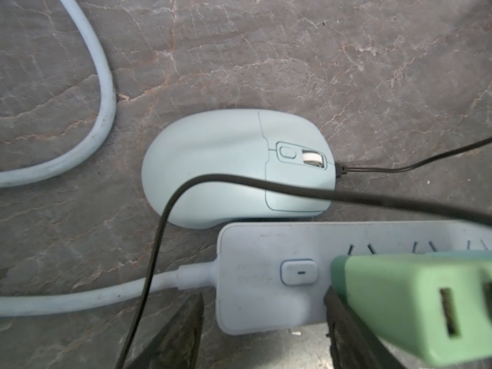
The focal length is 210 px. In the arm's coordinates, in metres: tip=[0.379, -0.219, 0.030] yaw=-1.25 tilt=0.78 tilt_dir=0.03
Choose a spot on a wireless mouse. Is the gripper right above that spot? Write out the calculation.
Wireless mouse: pixel (267, 145)
Spot straight below the gripper: (263, 302)
Offset right in the image: about -0.001 m
Offset up in the image: about 0.068 m
Image right, in the arm's axes = (cos(yaw), sin(yaw)) = (cos(-1.25), sin(-1.25)) = (0.315, -0.949)
Image up, in the arm's axes = (-sin(yaw), cos(yaw)) = (0.949, 0.315)
Move = offset right * image right + offset up * image up = -0.001 * (0.315, -0.949) + 0.068 * (0.949, 0.315) = (0.064, 0.022) m
Target = tip + move = (0.379, -0.219) + (0.064, 0.022) = (0.443, -0.197) m
Length of the move = sqrt(0.064^2 + 0.022^2) = 0.068 m
Lined up (within 0.02 m)? 0.068 >= 0.02, so no
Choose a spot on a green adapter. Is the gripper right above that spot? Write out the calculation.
Green adapter: pixel (417, 297)
Spot straight below the gripper: (263, 302)
Offset right in the image: about 0.033 m
Offset up in the image: about 0.009 m
Image right, in the arm's axes = (cos(yaw), sin(yaw)) = (cos(-1.25), sin(-1.25)) = (0.315, -0.949)
Image up, in the arm's axes = (-sin(yaw), cos(yaw)) = (0.949, 0.315)
Move = offset right * image right + offset up * image up = 0.033 * (0.315, -0.949) + 0.009 * (0.949, 0.315) = (0.019, -0.028) m
Target = tip + move = (0.379, -0.219) + (0.019, -0.028) = (0.398, -0.247) m
Length of the move = sqrt(0.019^2 + (-0.028)^2) = 0.034 m
Lined up (within 0.02 m)? 0.034 >= 0.02, so no
